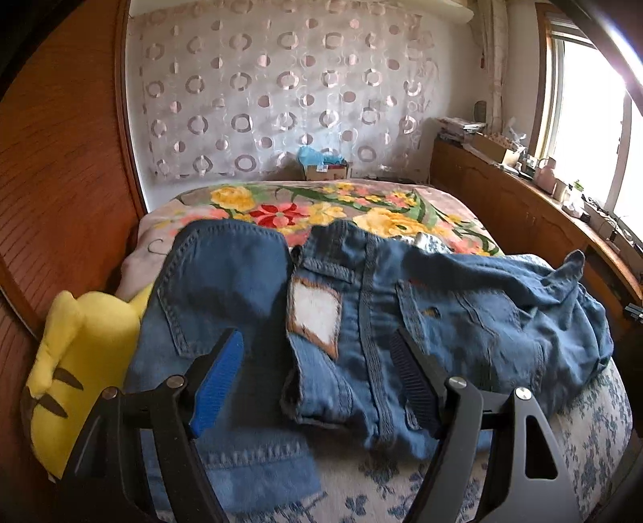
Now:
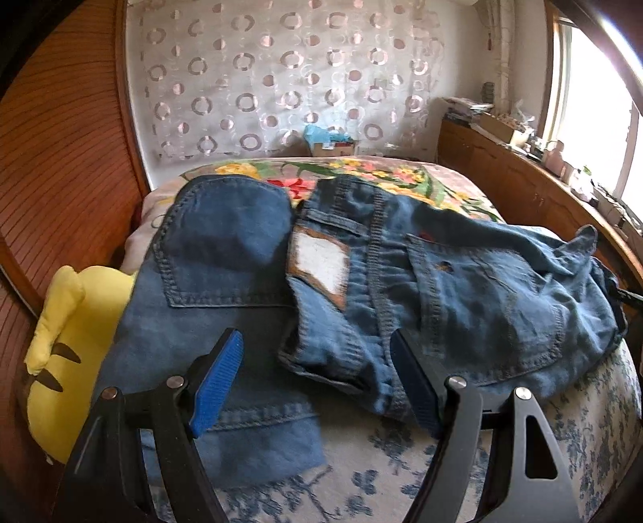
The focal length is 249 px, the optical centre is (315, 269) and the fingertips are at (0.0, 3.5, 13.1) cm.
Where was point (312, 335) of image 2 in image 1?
[309, 387]
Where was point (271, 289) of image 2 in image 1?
[271, 343]
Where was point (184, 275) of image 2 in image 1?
[189, 325]
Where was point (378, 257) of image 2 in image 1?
[369, 304]
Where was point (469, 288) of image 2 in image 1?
[453, 334]
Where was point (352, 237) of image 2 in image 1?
[345, 285]
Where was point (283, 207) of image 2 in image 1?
[280, 256]
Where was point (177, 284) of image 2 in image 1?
[183, 333]
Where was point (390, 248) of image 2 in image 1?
[381, 295]
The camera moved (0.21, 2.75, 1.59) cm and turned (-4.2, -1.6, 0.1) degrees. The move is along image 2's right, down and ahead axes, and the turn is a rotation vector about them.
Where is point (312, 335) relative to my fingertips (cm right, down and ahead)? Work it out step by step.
Match in image 1: (309, 387)
Lens distortion: too large to triangulate
Depth ≈ 12.5 cm
Right of the camera = (x - centre x) * depth / focal length = (312 - 315) * 12.5 / 249 = -0.2 cm
Down from the camera = (y - centre y) * depth / focal length = (335 - 269) * 12.5 / 249 = 3.3 cm
Offset = (right, down, depth) - fingertips = (-0.2, 3.3, 12.5) - (0.0, 3.5, 13.1) = (-0.2, -0.2, -0.6) cm
Between the fingers? yes
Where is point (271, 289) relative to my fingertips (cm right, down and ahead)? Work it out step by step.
Match in image 1: (271, 343)
Lens distortion: too large to triangulate
Depth ≈ 16.8 cm
Right of the camera = (x - centre x) * depth / focal length = (271 - 315) * 16.8 / 249 = -3.0 cm
Down from the camera = (y - centre y) * depth / focal length = (289 - 269) * 16.8 / 249 = 1.3 cm
Offset = (right, down, depth) - fingertips = (-3.0, 1.3, 16.8) - (0.0, 3.5, 13.1) = (-3.0, -2.2, 3.7) cm
Between the fingers? no
